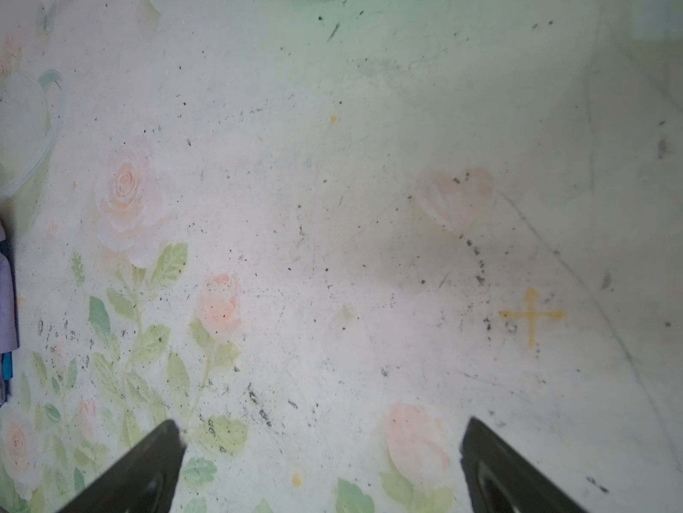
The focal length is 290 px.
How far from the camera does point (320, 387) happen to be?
0.601 feet

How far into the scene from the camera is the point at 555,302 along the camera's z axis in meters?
0.142

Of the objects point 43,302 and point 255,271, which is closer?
point 255,271

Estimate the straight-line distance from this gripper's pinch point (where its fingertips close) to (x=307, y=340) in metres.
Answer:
0.097

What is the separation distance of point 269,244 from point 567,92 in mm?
175

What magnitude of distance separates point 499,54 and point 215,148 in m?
0.188

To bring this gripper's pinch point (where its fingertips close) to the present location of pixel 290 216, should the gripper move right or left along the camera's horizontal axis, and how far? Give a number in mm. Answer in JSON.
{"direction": "left", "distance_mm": 28}

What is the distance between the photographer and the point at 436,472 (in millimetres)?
158

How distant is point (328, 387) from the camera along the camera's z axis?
0.181 metres

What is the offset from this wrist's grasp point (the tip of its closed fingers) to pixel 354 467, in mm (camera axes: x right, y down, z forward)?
(15, 68, 82)

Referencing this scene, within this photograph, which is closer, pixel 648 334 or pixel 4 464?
pixel 648 334

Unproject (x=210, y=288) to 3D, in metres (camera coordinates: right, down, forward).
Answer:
(-0.104, 0.024, 0.217)

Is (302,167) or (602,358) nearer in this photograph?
(602,358)

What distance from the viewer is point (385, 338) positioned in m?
0.169

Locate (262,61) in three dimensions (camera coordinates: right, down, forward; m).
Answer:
(-0.056, -0.128, 0.204)

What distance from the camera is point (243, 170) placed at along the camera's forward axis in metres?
0.208

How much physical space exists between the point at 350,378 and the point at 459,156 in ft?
0.438

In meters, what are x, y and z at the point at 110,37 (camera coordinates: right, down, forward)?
(-0.221, -0.195, 0.267)

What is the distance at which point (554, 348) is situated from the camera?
141 millimetres

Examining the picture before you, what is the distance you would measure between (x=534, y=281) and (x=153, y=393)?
0.971ft

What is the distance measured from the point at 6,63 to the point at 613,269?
24.79 inches

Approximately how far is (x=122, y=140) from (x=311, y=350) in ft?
0.838

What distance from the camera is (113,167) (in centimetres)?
26.4

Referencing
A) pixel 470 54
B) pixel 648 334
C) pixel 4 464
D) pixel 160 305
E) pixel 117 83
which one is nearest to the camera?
pixel 648 334

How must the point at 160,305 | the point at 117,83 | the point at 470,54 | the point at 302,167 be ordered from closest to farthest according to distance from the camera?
the point at 470,54 < the point at 302,167 < the point at 160,305 < the point at 117,83

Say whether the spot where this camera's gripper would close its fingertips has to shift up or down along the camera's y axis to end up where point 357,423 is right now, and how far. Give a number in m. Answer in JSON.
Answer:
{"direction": "down", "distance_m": 0.042}

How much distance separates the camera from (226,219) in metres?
0.213
